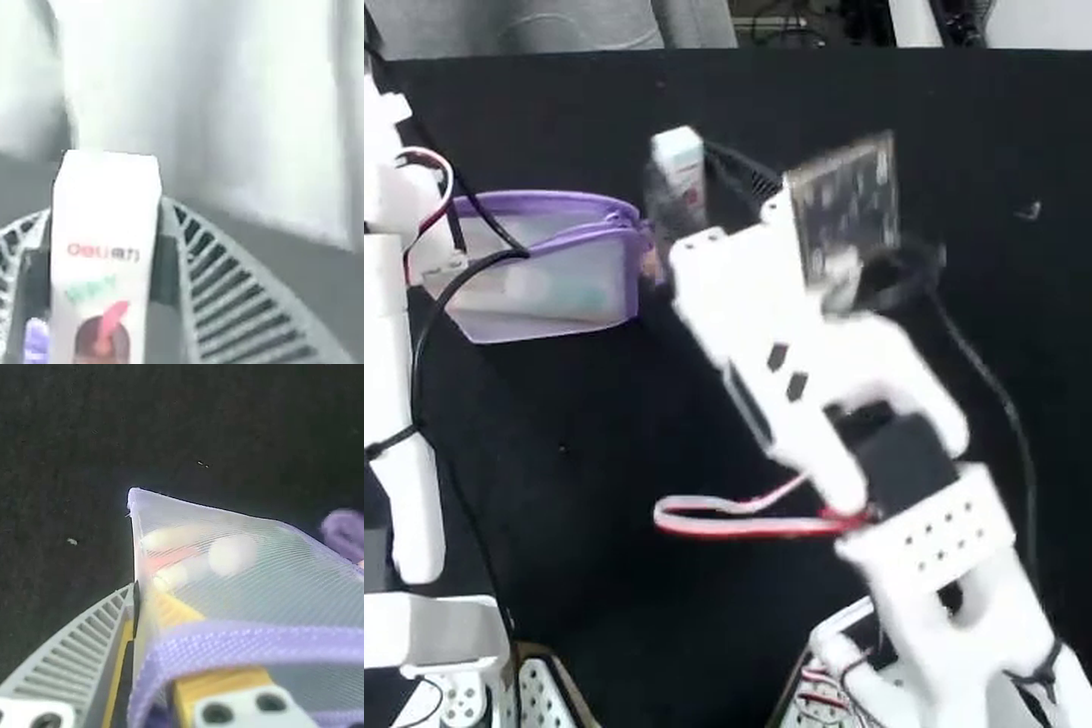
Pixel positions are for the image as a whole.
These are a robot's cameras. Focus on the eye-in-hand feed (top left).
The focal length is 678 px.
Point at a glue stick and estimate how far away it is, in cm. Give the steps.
Location: (104, 307)
Edges: (51, 310), (145, 318)
Apparent size = √((145 - 51)² + (318 - 310)²) = 94 px
True size ≈ 1.7 cm
Depth = focal length × true size / apparent size = 678 × 1.7 / 94 = 12.3 cm
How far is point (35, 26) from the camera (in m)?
0.641
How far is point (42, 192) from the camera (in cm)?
53.0
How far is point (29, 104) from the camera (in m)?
0.670
